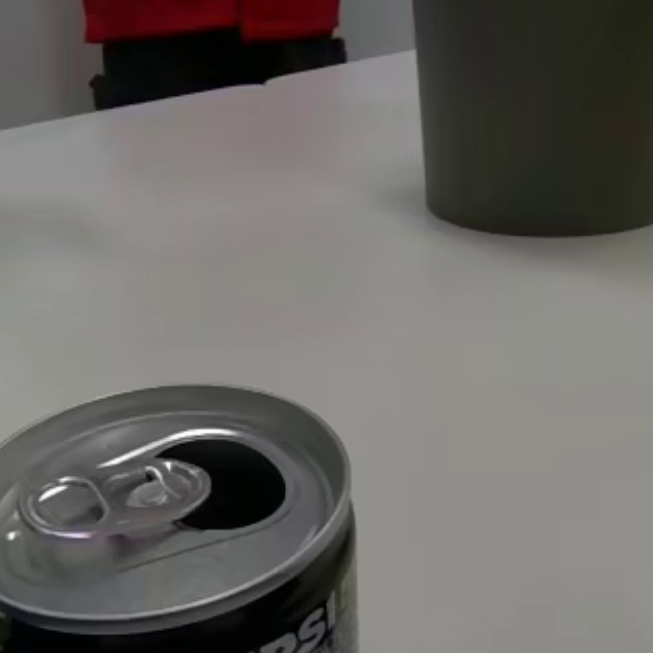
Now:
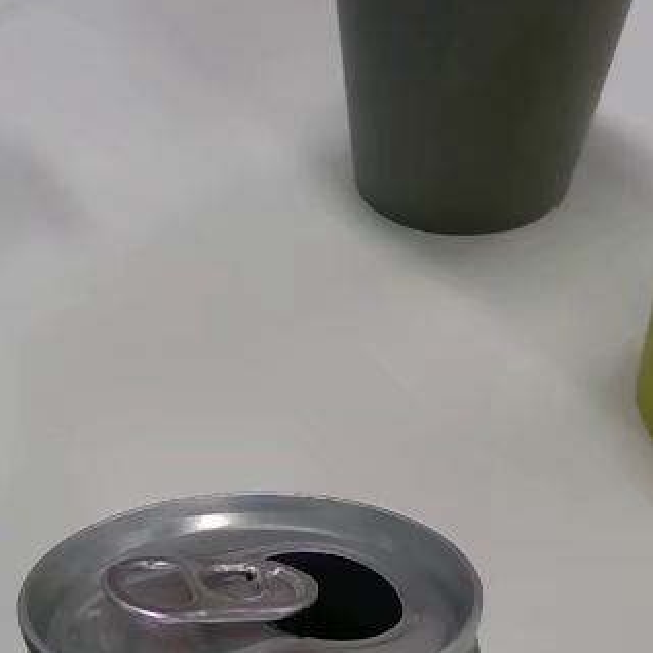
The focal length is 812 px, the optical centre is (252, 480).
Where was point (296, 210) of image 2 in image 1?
[359, 230]
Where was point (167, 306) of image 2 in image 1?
[211, 300]
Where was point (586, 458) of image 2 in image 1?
out of view
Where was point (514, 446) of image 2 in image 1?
out of view
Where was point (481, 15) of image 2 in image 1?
out of view
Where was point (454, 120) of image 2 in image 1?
[555, 83]
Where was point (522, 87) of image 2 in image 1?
[636, 36]
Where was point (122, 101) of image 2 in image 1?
[156, 172]
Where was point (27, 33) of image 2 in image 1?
[60, 141]
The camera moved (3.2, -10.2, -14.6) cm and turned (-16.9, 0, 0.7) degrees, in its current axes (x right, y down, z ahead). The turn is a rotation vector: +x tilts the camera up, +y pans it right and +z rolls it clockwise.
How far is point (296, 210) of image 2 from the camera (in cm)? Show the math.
Same point in image 1: (359, 230)
Lens distortion: small
With the camera's turn undone = (359, 230) rotated by (16.9, 0, -0.7) degrees = (370, -70)
Disparity in y = -70 - 210 = -280 px
Pixels from centre = -70 - 480 = -550 px
Depth = (focal length · move down - pixels from centre · move ahead) / disparity = (812 · (-10.2) - (-550) · (-14.6)) / (-280) = (-8282.4 - 8030) / (-280) = -16312.4 / (-280) = 58.3 cm
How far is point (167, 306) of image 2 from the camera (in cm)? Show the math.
Same point in image 1: (211, 300)
Lens distortion: small
With the camera's turn undone = (211, 300) rotated by (16.9, 0, -0.7) degrees = (202, 23)
Disparity in y = 23 - 306 = -283 px
Pixels from centre = 23 - 480 = -457 px
Depth = (focal length · move down - pixels from centre · move ahead) / disparity = (812 · (-10.2) - (-457) · (-14.6)) / (-283) = (-8282.4 - 6672.2) / (-283) = -14954.6 / (-283) = 52.8 cm
